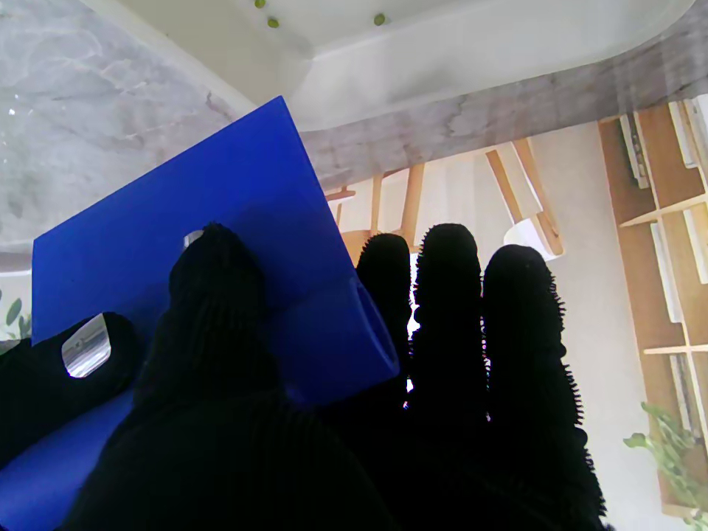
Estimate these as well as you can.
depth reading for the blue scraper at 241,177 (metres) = 0.12
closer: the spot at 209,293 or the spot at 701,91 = spot at 209,293
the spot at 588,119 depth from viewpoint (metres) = 0.39
